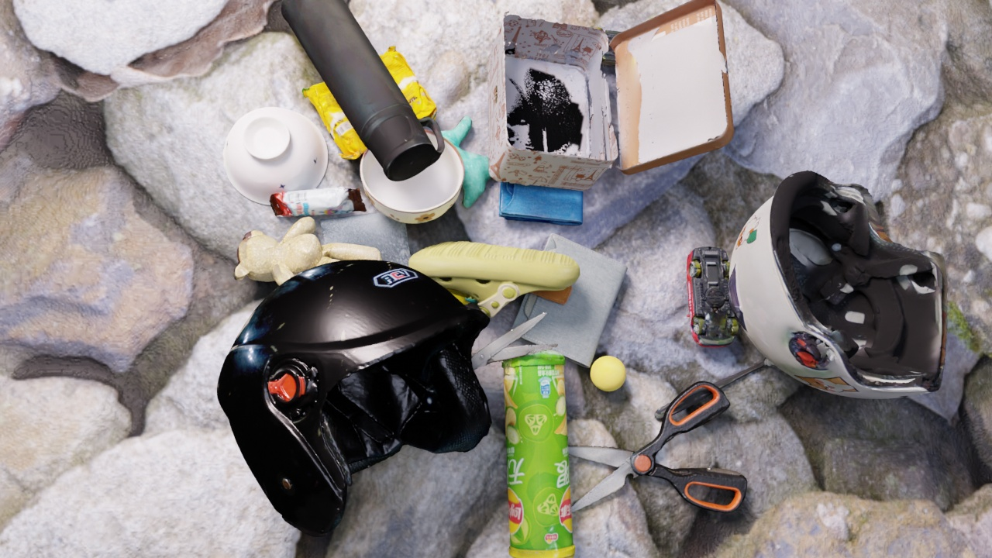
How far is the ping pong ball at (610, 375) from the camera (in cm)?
81.3
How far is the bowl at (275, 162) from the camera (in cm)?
79.4
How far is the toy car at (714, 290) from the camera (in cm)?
84.2
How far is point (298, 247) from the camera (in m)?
0.74
